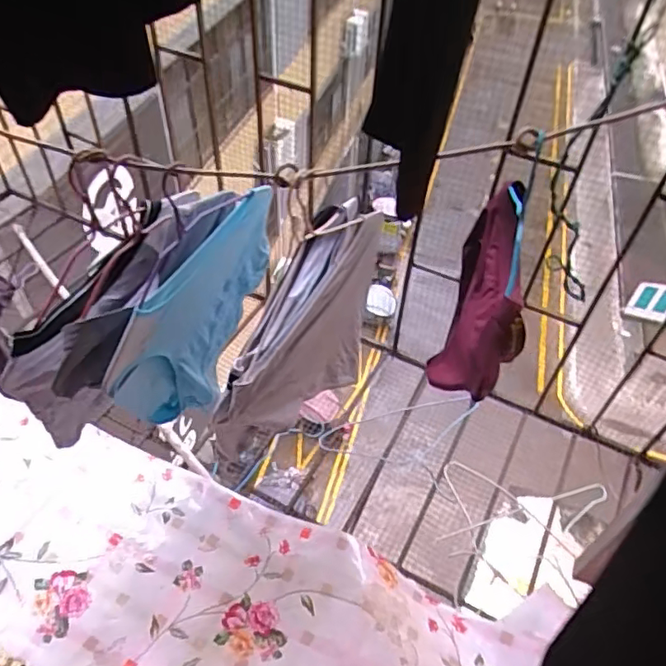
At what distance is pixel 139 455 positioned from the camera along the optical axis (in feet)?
3.569

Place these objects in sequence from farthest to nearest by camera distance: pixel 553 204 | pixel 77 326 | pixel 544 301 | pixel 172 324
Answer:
pixel 544 301 → pixel 553 204 → pixel 172 324 → pixel 77 326

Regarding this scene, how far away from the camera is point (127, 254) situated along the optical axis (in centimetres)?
77.2

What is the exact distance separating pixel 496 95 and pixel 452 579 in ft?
2.560

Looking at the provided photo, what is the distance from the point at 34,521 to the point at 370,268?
28.31 inches

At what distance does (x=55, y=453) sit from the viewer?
3.489 feet

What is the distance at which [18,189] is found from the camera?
1.365 m

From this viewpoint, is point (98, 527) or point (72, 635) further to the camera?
point (98, 527)

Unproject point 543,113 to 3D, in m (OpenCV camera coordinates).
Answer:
(0.308, -0.321, 0.837)

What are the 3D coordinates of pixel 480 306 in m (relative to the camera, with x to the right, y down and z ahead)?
(0.194, -0.035, 0.749)

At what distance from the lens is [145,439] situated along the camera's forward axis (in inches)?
44.01

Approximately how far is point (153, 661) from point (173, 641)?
36 millimetres

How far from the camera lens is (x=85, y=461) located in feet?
3.506

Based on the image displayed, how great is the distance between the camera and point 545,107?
0.831 metres

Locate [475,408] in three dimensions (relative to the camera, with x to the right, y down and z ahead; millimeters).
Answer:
(291, 154, 1170)

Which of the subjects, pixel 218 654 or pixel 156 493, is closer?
pixel 218 654

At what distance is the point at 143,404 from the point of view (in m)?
0.806

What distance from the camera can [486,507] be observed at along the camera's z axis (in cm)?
105.7

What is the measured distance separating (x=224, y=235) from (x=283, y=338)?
0.177 meters

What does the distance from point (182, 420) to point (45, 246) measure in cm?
60.2

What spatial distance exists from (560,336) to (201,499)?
69.7 centimetres

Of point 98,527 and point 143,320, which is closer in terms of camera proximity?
point 143,320

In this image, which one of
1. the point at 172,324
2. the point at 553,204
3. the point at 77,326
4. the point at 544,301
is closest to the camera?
the point at 77,326
